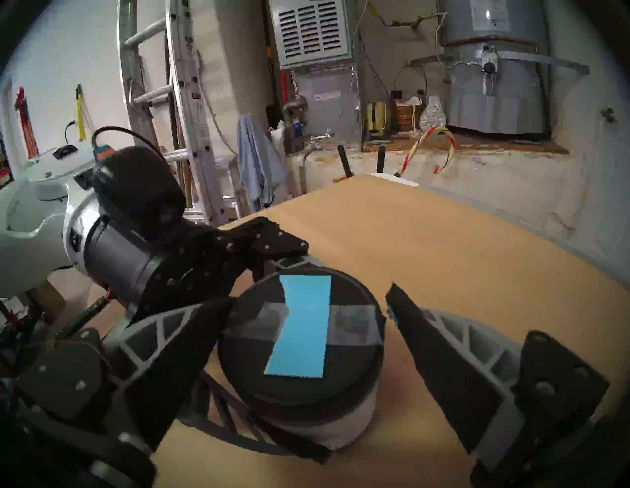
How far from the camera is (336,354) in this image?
0.09 metres

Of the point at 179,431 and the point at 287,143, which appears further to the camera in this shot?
the point at 287,143

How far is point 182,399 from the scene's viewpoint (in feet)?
0.23

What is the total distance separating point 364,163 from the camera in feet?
4.12

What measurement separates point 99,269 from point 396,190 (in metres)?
0.37

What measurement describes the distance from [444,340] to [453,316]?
0.01 metres

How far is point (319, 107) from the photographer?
1338 mm

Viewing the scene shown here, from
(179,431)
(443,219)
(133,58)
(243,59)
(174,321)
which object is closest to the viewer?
(174,321)

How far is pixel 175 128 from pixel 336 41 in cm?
104.3

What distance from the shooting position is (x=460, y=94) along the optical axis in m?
1.17

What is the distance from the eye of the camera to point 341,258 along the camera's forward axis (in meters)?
0.25

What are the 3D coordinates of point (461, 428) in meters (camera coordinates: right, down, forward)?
(0.045, 0.057, 0.059)

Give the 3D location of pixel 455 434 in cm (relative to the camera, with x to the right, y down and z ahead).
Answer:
(8.3, 11.3, 11.2)

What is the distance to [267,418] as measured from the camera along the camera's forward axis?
0.279 feet

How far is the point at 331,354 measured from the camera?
9.0 cm

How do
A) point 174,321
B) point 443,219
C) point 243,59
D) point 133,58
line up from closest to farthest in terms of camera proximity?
point 174,321, point 443,219, point 133,58, point 243,59

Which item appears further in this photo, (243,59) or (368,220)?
(243,59)

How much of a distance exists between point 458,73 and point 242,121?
1.18 meters

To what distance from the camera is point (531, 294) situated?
176 mm

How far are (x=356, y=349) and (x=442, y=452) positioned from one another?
95 mm

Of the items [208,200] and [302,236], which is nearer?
[302,236]

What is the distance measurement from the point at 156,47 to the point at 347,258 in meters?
1.70

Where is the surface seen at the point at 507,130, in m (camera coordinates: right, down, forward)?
(1.013, -0.556, 1.057)
